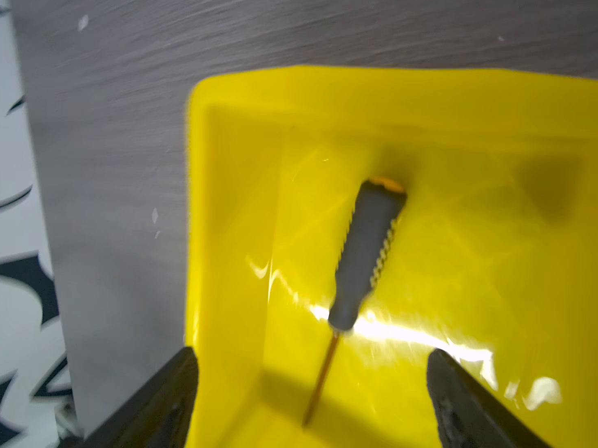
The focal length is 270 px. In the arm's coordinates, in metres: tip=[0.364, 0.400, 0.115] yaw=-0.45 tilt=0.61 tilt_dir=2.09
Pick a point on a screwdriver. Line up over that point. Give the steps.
Screwdriver: pixel (382, 197)
Going straight down, the gripper lands at: (377, 281)
Gap right in the picture ~ 0.002 m
Gap up in the picture ~ 0.046 m
Picture right, in the arm's axes = (cos(yaw), sin(yaw)) = (cos(-0.45), sin(-0.45)) = (0.900, -0.435)
Picture up, in the arm's axes = (-sin(yaw), cos(yaw)) = (0.435, 0.900)
Move = gap right * picture right + gap up * picture up = 0.002 * (0.900, -0.435) + 0.046 * (0.435, 0.900) = (0.022, 0.041) m
Target = tip + move = (0.364, 0.400) + (0.022, 0.041) = (0.386, 0.441) m
Length of the move = sqrt(0.022**2 + 0.041**2) = 0.047 m
Lined up before the move (within 0.02 m)? 0.047 >= 0.02, so no
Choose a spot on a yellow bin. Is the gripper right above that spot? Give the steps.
Yellow bin: pixel (553, 270)
Going straight down, the gripper lands at: (377, 281)
Gap right in the picture ~ 0.080 m
Gap up in the picture ~ 0.014 m
Picture right, in the arm's axes = (cos(yaw), sin(yaw)) = (cos(-0.45), sin(-0.45)) = (0.900, -0.435)
Picture up, in the arm's axes = (-sin(yaw), cos(yaw)) = (0.435, 0.900)
Move = gap right * picture right + gap up * picture up = 0.080 * (0.900, -0.435) + 0.014 * (0.435, 0.900) = (0.078, -0.022) m
Target = tip + move = (0.364, 0.400) + (0.078, -0.022) = (0.442, 0.378) m
Length of the move = sqrt(0.078**2 + (-0.022)**2) = 0.081 m
Lined up (within 0.02 m)? 0.081 >= 0.02, so no
